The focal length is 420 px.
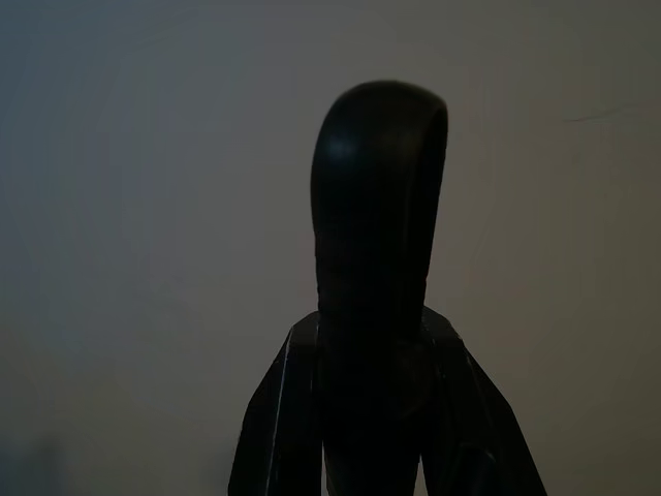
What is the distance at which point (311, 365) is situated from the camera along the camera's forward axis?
0.08 metres

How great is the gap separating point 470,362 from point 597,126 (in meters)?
0.38

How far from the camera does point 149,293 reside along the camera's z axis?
0.41 meters

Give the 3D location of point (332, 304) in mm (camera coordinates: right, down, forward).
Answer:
(0, 10, 68)

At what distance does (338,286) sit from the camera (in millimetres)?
67

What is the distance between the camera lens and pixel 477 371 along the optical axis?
0.248 feet

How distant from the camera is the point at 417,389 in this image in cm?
7.2

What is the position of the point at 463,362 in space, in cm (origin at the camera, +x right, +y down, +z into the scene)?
(2.4, 2.2, 7.7)

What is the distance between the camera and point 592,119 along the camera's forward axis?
14.48 inches

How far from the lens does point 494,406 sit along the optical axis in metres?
0.07

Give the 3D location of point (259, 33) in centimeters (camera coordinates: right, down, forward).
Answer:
(-6.1, -18.1, 36.2)

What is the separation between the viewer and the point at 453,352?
0.258 feet

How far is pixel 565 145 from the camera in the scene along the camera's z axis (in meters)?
0.37
